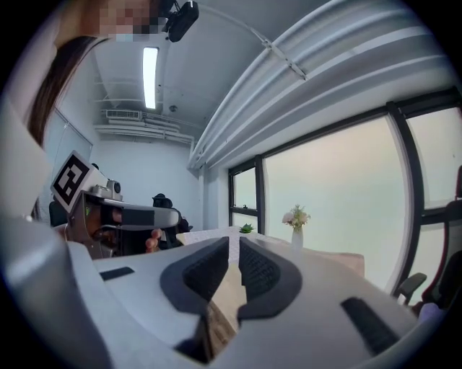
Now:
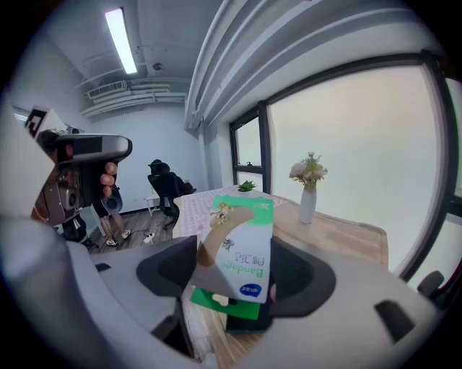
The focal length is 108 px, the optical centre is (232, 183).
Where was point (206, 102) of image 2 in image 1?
[211, 150]
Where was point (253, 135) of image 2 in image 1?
[250, 182]
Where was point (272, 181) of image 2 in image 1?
[266, 223]
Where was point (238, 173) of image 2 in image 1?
[234, 214]
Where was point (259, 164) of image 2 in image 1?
[254, 208]
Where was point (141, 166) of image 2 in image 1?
[140, 195]
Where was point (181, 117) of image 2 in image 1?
[185, 157]
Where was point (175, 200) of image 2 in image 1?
[177, 236]
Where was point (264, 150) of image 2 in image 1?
[259, 197]
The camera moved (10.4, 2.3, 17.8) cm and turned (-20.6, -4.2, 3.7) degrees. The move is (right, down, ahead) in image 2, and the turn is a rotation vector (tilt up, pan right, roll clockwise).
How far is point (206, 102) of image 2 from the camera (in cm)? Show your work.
Same point in image 1: (211, 150)
Lens distortion: too large to triangulate
Estimated depth ≈ 144.2 cm
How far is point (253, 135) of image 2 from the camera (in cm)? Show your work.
Same point in image 1: (250, 182)
Lens distortion: small
Without the rotation = (250, 182) rotated by (20.6, 4.2, -3.7) degrees = (259, 139)
Disparity in x = 259 - 253 = 6 px, too small to triangulate
Estimated depth ≈ 156.9 cm
